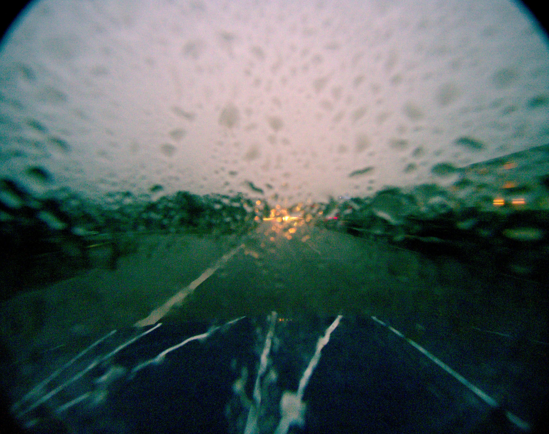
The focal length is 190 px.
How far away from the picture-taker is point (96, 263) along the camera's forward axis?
861cm

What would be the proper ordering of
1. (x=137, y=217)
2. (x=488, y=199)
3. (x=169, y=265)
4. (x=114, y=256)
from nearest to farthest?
(x=169, y=265) → (x=114, y=256) → (x=488, y=199) → (x=137, y=217)

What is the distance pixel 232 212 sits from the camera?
252 feet

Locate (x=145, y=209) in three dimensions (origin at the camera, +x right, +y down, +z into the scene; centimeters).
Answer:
(-5185, -405, 7708)

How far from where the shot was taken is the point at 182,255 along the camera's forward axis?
993 centimetres

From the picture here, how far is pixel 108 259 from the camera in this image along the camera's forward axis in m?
9.71

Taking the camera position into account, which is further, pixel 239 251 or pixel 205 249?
pixel 205 249

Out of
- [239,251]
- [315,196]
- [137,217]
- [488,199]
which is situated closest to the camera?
[315,196]

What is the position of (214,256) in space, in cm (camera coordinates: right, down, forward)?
(-286, 173, 905)

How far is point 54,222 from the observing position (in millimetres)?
60161

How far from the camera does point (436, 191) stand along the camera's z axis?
42.9 metres

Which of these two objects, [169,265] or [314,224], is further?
[314,224]

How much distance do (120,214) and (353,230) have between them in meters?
18.8

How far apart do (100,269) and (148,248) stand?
708cm

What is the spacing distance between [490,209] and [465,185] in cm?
619

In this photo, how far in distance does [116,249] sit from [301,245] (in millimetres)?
14191

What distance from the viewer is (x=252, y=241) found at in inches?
539

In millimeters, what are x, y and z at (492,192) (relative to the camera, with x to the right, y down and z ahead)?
(36179, -4482, 32076)

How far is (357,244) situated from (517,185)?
36.9 m

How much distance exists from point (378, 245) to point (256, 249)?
6470 mm

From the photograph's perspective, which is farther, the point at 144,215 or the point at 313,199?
the point at 144,215

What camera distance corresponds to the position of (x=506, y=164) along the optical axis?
99.2ft

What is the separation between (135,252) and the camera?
12077mm
